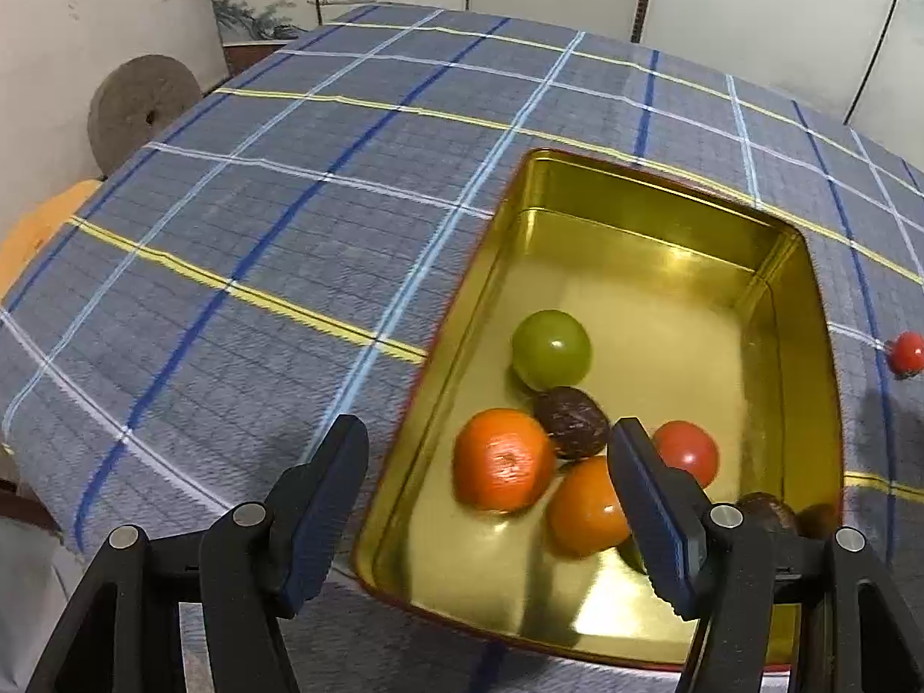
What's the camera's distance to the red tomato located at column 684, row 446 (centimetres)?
17
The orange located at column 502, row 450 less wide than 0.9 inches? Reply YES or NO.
NO
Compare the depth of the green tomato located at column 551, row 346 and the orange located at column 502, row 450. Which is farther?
green tomato
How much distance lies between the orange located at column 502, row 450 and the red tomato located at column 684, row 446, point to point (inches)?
3
